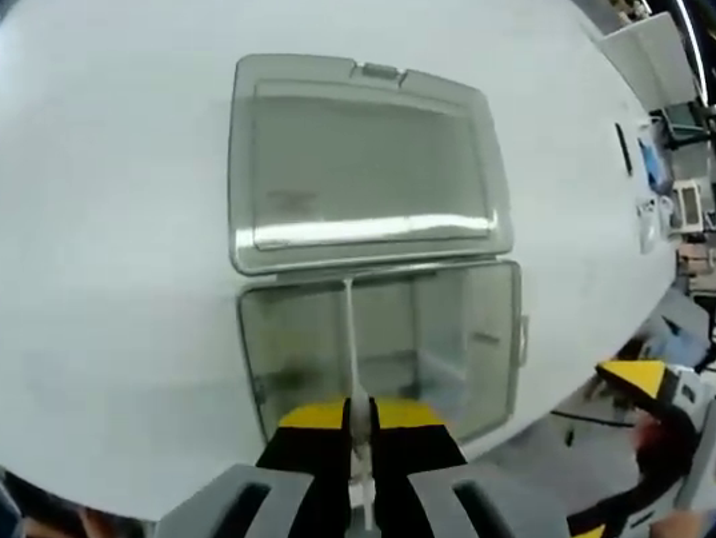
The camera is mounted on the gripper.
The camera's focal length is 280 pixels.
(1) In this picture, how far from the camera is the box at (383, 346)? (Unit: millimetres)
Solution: 181 millimetres
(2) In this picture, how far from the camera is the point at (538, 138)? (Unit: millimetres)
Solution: 239 millimetres
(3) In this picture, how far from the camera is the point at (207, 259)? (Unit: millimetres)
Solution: 146 millimetres
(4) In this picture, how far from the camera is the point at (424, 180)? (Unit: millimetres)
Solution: 163 millimetres
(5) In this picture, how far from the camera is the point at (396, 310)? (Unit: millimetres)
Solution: 183 millimetres
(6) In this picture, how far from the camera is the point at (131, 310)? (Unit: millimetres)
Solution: 129 millimetres
